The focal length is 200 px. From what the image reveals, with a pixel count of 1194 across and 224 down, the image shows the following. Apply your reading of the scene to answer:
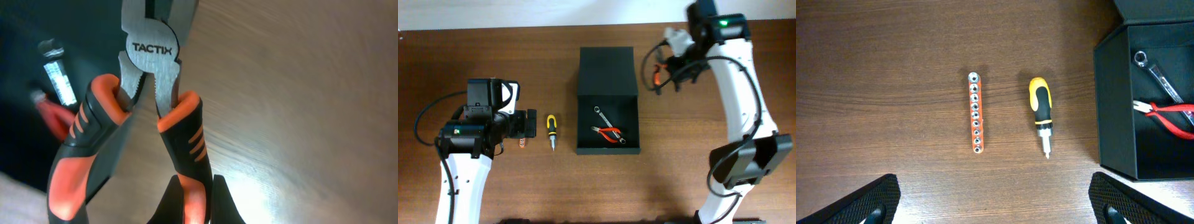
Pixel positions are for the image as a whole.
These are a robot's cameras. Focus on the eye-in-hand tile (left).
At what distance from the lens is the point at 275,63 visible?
27.9 cm

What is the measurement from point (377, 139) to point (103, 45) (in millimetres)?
421

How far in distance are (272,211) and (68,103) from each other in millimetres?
365

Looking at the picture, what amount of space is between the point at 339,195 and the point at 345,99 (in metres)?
0.155

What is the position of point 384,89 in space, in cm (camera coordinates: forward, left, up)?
(28.0, -26.3, 3.1)

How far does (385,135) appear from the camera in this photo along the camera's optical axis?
295mm

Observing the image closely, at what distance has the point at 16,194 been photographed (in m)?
0.346

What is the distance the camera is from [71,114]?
303mm

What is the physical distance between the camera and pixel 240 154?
311 millimetres

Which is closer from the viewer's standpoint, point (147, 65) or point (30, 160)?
point (147, 65)

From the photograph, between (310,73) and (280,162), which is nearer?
(310,73)

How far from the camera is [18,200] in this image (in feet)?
1.144

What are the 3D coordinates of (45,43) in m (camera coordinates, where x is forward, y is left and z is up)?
(0.284, 0.216, 0.097)

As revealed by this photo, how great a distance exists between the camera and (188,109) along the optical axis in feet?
0.262

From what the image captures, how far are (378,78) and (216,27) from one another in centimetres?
23.6

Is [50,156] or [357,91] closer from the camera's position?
[357,91]

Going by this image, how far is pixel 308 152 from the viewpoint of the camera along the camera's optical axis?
1.002 ft

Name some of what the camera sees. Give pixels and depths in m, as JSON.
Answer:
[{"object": "container", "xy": [22, 74], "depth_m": 0.295}]
